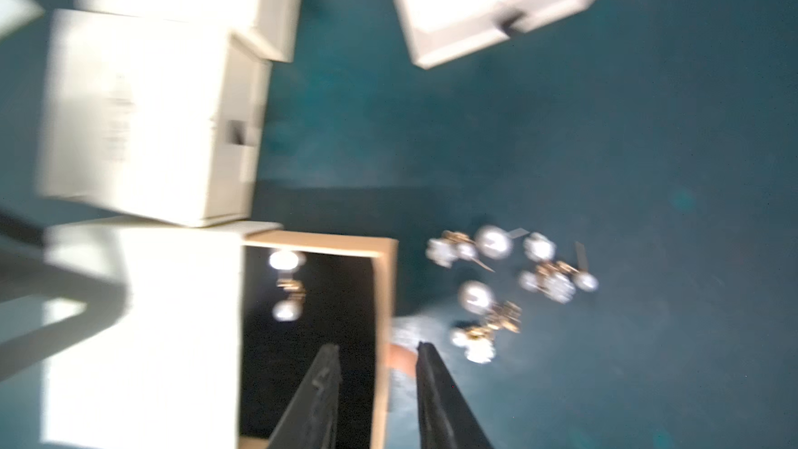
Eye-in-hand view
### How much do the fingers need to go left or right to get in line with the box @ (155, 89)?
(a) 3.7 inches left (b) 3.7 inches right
a

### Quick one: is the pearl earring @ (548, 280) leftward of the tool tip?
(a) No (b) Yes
a

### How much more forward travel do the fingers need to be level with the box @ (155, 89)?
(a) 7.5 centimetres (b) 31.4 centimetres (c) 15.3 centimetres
a

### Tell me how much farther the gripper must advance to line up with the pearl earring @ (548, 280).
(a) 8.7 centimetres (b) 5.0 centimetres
b

